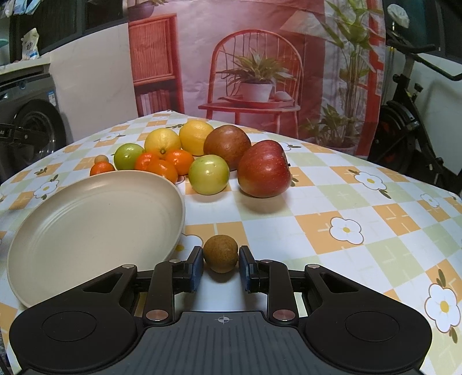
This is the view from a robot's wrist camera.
Question: Suppose scene points in front of the lens get negative z values. Which object's z is the minimum of the two, the fruit located at 263,172 or the kiwi?
Answer: The fruit

Question: To slide the plate located at 109,220 toward the centre of the photo, which side of it should you push on, right or left?
Answer: Left

Question: Would the fruit located at 263,172 need a longer hook than the kiwi to pull it in to the camera?
Answer: Yes

Question: In a top-to-bottom list of what's in the photo, would the fruit located at 263,172 be placed after the kiwi?
Answer: No

